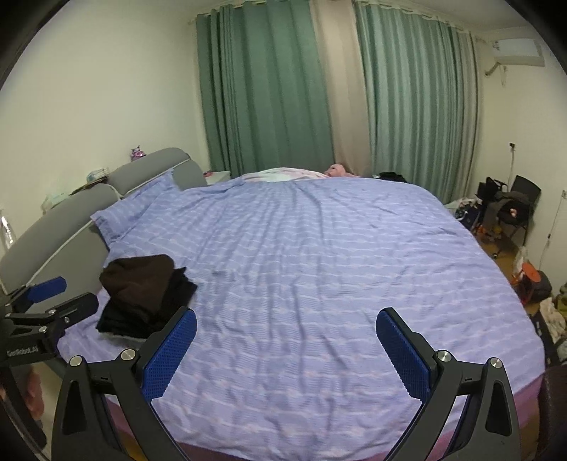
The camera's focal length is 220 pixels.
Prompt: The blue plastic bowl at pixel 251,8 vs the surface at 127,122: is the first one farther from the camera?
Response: There isn't a blue plastic bowl in this view.

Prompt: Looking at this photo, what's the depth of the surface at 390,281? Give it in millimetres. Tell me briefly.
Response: About 691 millimetres from the camera.

